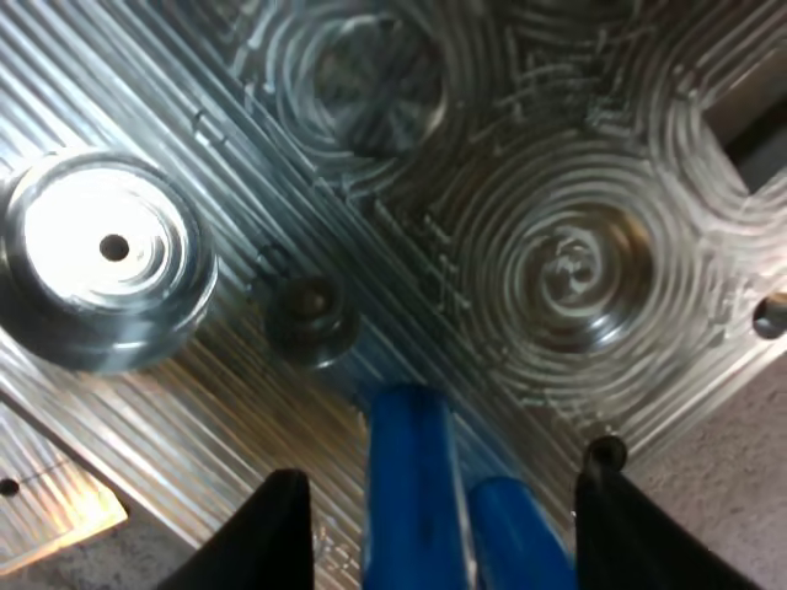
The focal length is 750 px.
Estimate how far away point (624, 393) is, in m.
0.163
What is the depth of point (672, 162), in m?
0.150
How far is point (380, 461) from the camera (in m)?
0.134
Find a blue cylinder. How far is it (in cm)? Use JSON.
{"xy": [416, 535], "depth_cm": 11.5}
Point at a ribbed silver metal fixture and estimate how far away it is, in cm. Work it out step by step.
Location: (107, 271)
Edge pixels: (108, 153), (108, 371)
Size in the image = 371 - 153 = 218 px
Physical size ≈ 4.1 cm
Depth = focal length · physical size / size in the image = 750 · 4.1 / 218 = 14.1 cm
